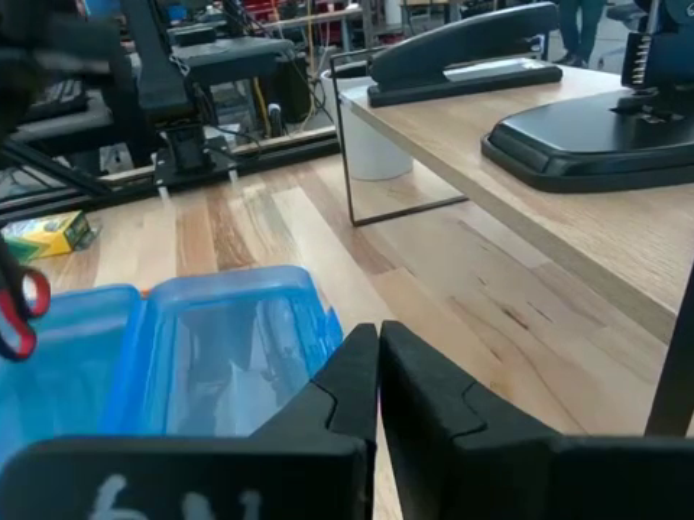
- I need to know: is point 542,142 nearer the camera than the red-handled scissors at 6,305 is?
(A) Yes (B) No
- (A)
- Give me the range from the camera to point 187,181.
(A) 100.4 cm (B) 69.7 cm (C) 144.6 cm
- (B)
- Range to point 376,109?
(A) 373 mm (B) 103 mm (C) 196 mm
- (A)
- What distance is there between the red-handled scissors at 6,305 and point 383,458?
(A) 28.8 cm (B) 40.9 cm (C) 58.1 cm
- (A)
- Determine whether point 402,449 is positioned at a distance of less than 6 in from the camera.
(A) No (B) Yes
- (B)
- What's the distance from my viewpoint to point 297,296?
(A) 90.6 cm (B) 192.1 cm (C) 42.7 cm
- (C)
